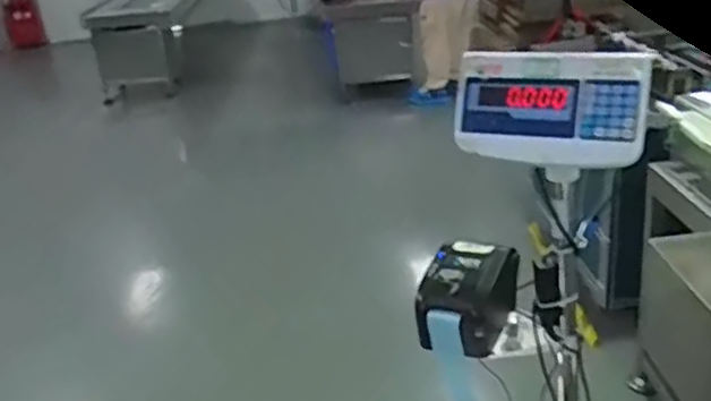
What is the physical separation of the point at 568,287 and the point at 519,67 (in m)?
0.42

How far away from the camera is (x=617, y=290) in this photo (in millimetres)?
2304

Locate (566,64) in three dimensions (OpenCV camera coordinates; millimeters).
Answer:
(308, -199, 1066)

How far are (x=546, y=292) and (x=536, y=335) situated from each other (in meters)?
0.10

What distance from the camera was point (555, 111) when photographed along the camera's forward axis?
1.07 meters

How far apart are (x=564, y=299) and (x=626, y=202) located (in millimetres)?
1011

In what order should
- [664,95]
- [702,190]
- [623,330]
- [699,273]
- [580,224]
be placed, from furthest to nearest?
1. [623,330]
2. [664,95]
3. [702,190]
4. [699,273]
5. [580,224]

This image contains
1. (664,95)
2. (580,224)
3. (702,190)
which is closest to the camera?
(580,224)

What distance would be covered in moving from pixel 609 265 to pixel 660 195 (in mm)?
353

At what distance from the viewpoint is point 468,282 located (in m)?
1.35

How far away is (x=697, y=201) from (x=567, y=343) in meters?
0.77

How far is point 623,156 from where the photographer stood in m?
1.04

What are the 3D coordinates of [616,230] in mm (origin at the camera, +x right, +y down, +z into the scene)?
(798, 92, 2238)

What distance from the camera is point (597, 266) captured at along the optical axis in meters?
2.32

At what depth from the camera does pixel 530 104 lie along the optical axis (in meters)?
1.09

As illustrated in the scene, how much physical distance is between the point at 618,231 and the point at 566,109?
1282 mm

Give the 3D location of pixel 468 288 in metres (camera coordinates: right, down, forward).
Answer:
(0.207, 0.161, 1.346)

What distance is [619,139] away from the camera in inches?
40.40

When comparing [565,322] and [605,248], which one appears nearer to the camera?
[565,322]

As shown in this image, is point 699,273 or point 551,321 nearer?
point 551,321

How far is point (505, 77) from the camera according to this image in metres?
1.11

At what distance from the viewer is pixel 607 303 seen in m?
2.39

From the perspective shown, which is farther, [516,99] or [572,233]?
[572,233]
